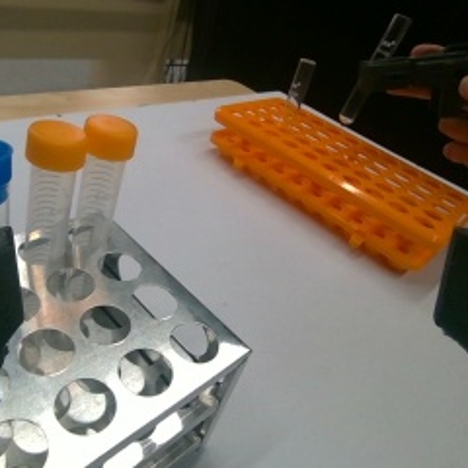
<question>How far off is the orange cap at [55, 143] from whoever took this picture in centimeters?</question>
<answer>14.3 cm</answer>
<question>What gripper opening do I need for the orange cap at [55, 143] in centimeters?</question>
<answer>2.0 cm</answer>
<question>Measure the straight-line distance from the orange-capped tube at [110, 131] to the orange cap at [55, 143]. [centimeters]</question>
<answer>2.4 cm</answer>
